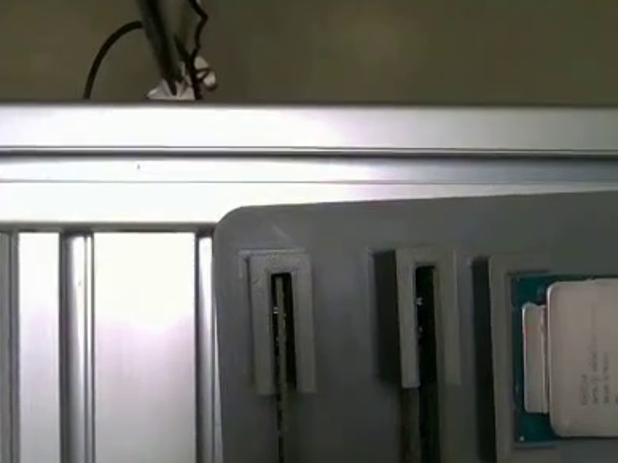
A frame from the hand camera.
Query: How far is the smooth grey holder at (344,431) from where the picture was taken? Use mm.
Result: Roughly 174 mm.
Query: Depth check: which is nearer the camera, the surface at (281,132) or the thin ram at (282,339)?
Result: The thin ram at (282,339).
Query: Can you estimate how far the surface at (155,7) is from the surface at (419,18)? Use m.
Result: Roughly 0.758 m.
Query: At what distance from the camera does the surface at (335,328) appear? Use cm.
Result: Roughly 17.6 cm.
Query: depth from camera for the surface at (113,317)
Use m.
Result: Roughly 0.176 m.
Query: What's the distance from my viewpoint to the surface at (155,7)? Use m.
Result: Roughly 0.450 m.
